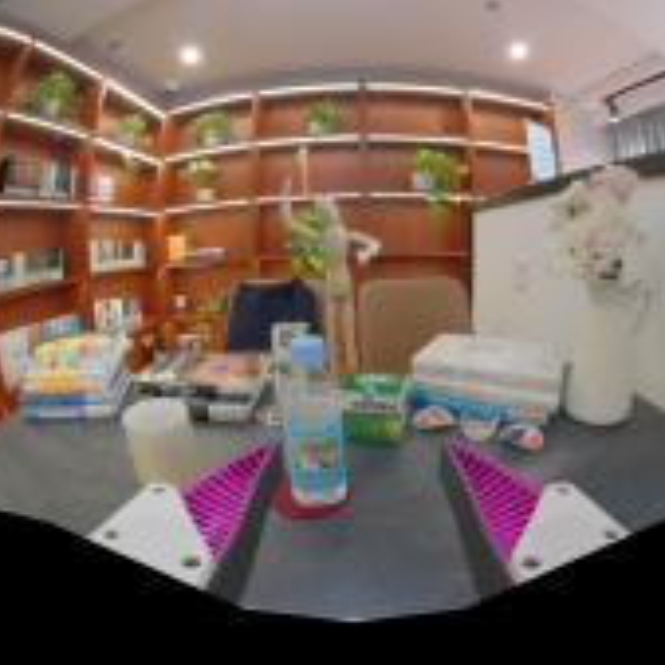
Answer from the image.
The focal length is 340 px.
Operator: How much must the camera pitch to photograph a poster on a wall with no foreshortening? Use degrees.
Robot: 15
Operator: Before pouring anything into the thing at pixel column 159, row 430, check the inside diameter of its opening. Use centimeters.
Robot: 7.5
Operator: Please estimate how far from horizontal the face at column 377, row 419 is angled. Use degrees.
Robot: 90
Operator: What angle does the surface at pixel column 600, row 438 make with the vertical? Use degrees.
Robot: 90
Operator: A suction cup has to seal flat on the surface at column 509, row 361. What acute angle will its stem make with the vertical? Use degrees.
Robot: 3
